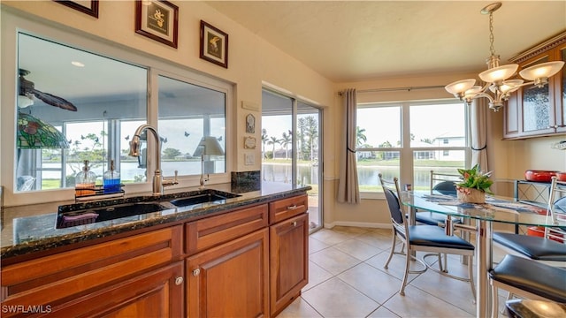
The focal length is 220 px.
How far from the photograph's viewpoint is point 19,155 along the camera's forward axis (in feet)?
3.75

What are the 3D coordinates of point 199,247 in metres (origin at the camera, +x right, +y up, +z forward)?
(-0.41, -0.44, 1.09)

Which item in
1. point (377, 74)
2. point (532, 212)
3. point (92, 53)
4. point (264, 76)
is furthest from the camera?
point (377, 74)

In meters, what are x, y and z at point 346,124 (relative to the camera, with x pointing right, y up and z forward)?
(1.04, 0.57, 3.62)

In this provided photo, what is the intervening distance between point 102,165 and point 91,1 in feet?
3.15

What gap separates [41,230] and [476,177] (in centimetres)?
274

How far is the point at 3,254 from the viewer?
0.60 metres

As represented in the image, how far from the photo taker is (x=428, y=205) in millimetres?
1872

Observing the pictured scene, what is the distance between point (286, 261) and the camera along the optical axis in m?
1.64

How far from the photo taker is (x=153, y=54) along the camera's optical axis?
1.53 metres

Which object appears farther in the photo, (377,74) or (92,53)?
(377,74)

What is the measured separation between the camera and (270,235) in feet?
4.91

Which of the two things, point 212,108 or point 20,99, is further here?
point 212,108

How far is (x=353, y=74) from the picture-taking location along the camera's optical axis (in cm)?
344

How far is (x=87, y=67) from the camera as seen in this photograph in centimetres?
138

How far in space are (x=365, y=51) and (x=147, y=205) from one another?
2.76 metres

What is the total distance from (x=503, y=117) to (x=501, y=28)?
1.53 meters

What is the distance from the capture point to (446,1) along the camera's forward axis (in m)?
1.79

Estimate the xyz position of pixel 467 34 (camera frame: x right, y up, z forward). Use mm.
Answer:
(1908, 1295, 2285)

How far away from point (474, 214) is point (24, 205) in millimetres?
2683

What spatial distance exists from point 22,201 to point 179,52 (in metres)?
1.28

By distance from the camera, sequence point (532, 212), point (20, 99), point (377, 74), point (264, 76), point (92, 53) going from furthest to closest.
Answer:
1. point (377, 74)
2. point (264, 76)
3. point (532, 212)
4. point (92, 53)
5. point (20, 99)

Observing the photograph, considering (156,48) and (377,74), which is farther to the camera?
(377,74)
